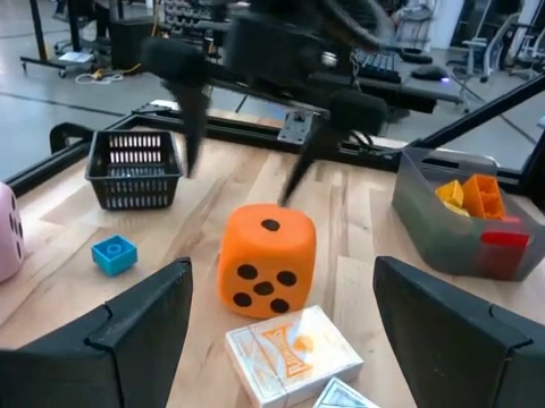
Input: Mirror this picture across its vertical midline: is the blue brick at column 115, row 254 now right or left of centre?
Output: right
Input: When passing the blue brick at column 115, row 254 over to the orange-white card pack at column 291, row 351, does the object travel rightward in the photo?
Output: yes
